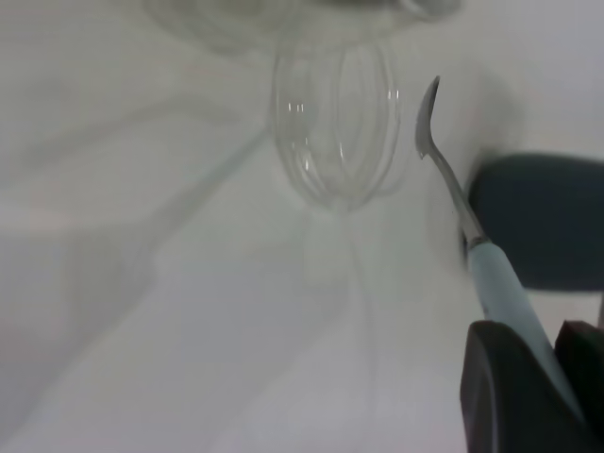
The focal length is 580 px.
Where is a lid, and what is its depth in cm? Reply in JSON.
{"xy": [334, 133], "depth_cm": 26.8}
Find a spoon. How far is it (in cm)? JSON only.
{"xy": [453, 179], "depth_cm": 37.8}
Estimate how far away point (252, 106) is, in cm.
22.5
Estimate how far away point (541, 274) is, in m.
0.374
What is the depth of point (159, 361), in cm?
20.4
